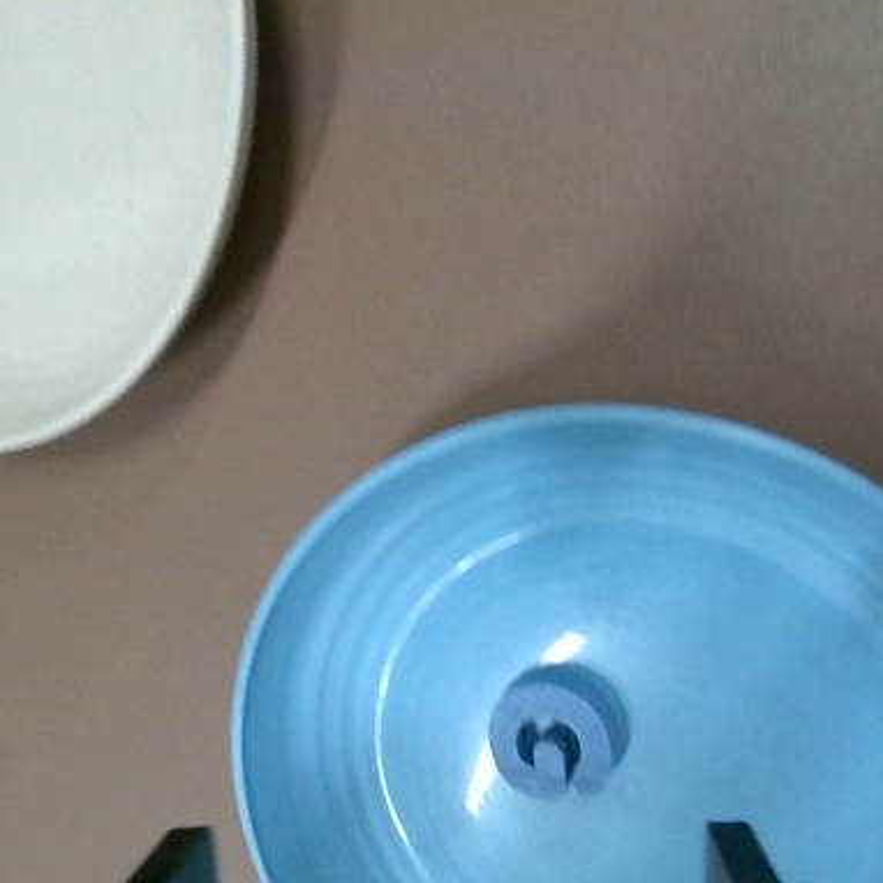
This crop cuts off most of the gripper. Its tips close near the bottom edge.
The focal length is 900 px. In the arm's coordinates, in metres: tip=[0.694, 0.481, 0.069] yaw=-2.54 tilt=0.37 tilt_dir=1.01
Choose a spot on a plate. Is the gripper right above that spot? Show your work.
Plate: at (812, 669)
Going straight down, the gripper lands at: (551, 712)
Gap right in the picture: about 0.058 m
Gap up in the picture: about 0.018 m
Picture right, in the arm's axes = (cos(yaw), sin(yaw)) = (cos(-2.54), sin(-2.54)) = (-0.824, -0.566)
Picture up, in the arm's axes = (-sin(yaw), cos(yaw)) = (0.566, -0.824)
Move = gap right * picture right + gap up * picture up = 0.058 * (-0.824, -0.566) + 0.018 * (0.566, -0.824) = (-0.038, -0.048) m
Goal = tip + move = (0.694, 0.481) + (-0.038, -0.048) = (0.656, 0.433) m
Distance to move = sqrt((-0.038)^2 + (-0.048)^2) = 0.061 m
Lined up (within 0.02 m)? 0.061 >= 0.02, so no
